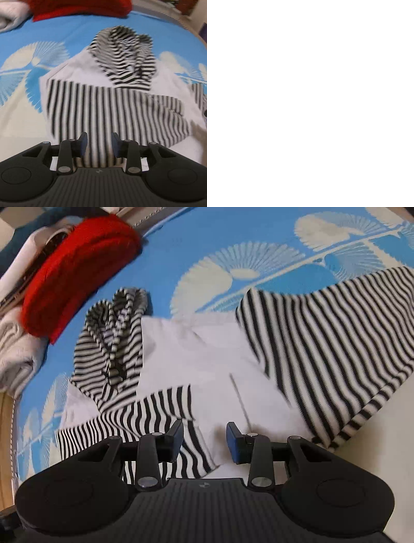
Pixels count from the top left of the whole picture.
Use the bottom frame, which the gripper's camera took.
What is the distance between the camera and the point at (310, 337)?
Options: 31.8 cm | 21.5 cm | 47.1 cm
21.5 cm
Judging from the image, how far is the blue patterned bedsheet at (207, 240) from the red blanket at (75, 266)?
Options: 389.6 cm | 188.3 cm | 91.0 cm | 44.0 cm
44.0 cm
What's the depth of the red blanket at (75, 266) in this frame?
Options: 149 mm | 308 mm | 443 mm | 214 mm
443 mm
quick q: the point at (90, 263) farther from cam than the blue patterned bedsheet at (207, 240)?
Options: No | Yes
Yes
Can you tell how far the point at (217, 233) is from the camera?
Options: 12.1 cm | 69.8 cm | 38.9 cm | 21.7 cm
38.9 cm
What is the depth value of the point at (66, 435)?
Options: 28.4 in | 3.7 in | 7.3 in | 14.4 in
14.4 in
